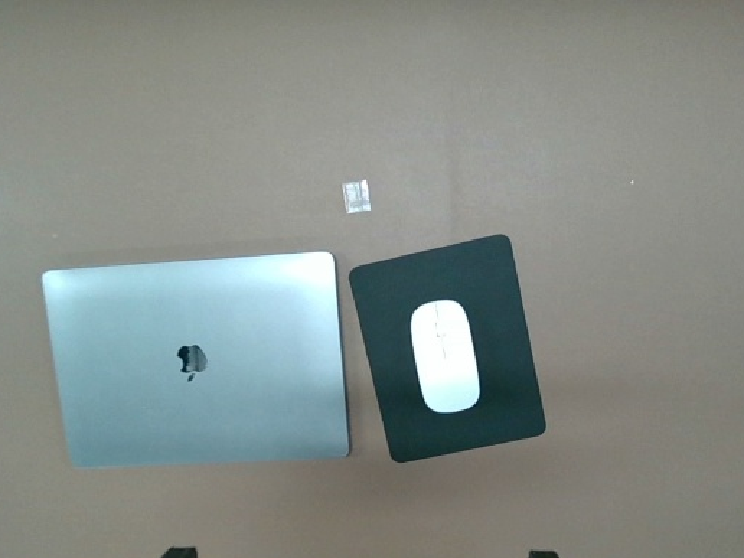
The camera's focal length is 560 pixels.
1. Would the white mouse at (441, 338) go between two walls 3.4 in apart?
Yes
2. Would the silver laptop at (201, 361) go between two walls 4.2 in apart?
No
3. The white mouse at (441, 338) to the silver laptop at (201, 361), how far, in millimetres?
246
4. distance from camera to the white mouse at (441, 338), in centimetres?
56.2
